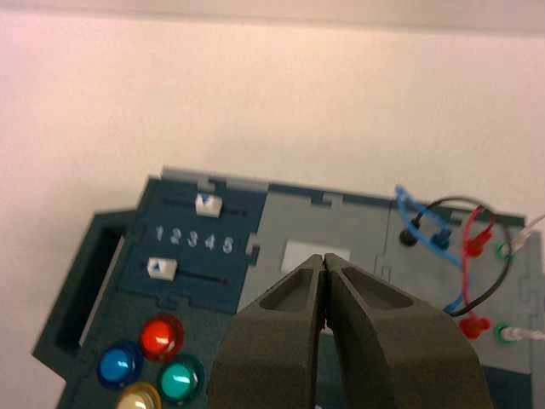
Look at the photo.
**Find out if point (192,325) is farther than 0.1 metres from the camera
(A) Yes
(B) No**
(A) Yes

